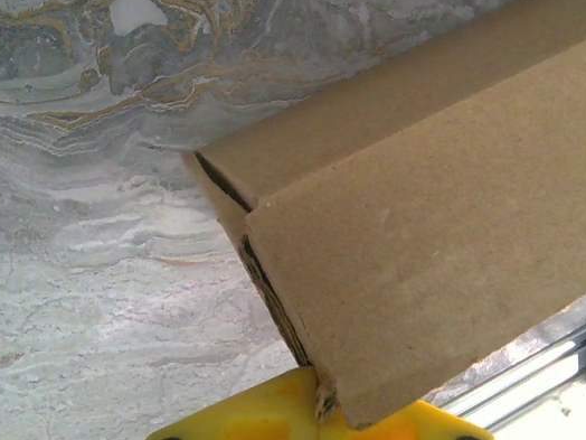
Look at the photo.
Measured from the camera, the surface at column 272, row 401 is 0.074 m away.
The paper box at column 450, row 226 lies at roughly 0.085 m from the camera.
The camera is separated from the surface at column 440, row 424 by 0.064 m.
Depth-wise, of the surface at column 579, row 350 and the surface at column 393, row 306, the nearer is the surface at column 393, row 306.
